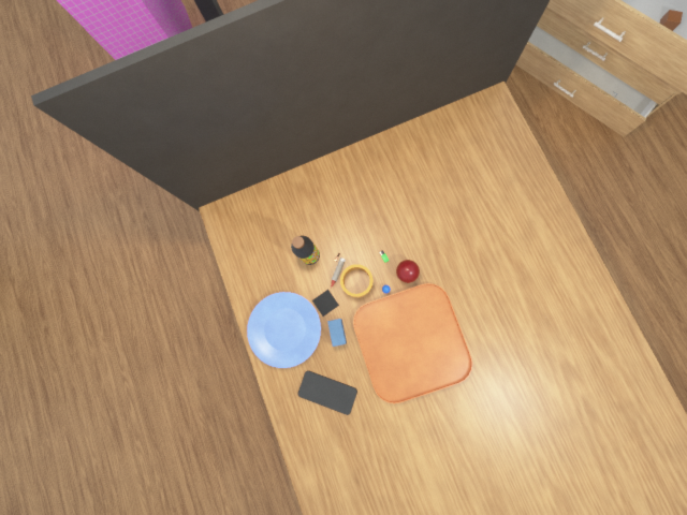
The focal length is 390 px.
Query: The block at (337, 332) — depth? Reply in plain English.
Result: The block at (337, 332) appears at a camera distance of 108.1 centimetres.
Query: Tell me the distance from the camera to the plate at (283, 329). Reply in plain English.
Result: The plate at (283, 329) lies at roughly 113.2 centimetres from the camera.
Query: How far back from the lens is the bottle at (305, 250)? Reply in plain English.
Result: The camera sees the bottle at (305, 250) at a depth of 101.5 centimetres.
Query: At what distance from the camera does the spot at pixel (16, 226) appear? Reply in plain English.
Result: The z-distance from the camera to the spot at pixel (16, 226) is 195.5 centimetres.
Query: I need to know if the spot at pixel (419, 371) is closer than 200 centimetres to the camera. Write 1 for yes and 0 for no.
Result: 1
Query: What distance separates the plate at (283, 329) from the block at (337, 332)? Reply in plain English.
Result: Measured in 3D, the distance from the plate at (283, 329) to the block at (337, 332) is 16.6 centimetres.
